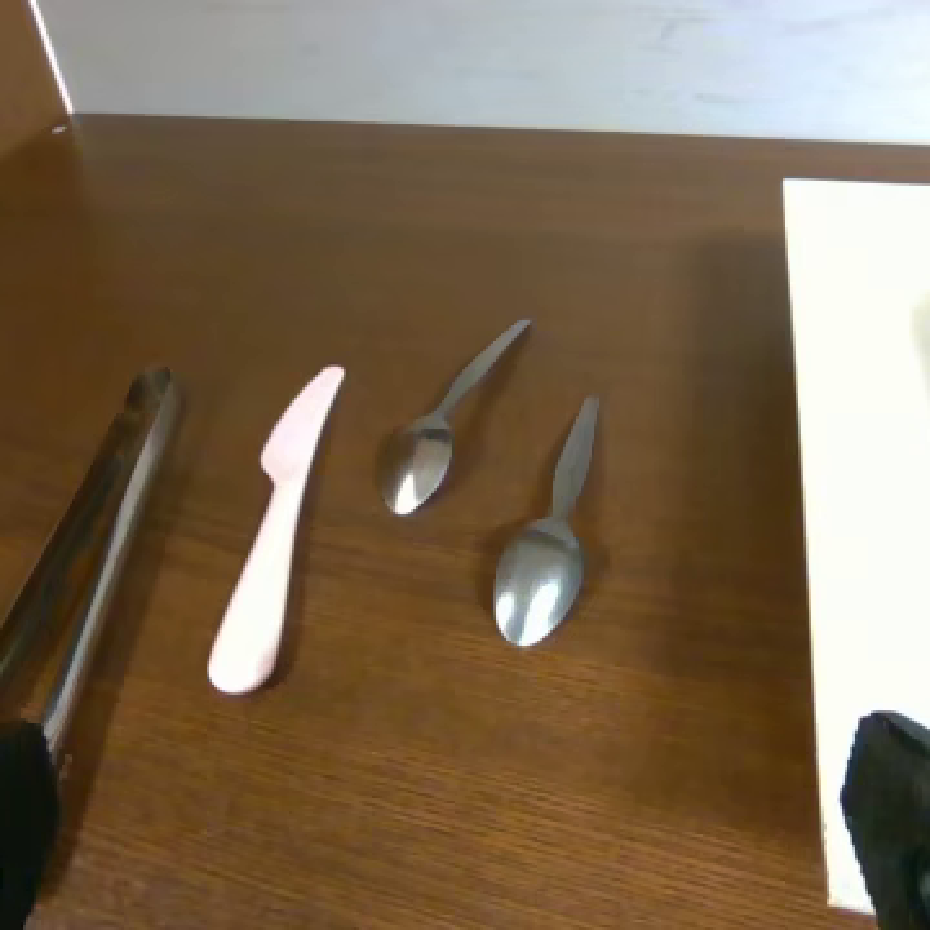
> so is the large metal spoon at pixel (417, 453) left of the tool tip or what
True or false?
True.
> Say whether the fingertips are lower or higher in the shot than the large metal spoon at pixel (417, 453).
Lower.
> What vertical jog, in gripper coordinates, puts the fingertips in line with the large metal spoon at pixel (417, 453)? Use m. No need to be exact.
0.07m down.
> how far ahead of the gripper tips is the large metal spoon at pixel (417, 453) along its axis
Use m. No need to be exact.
Around 0.22m.
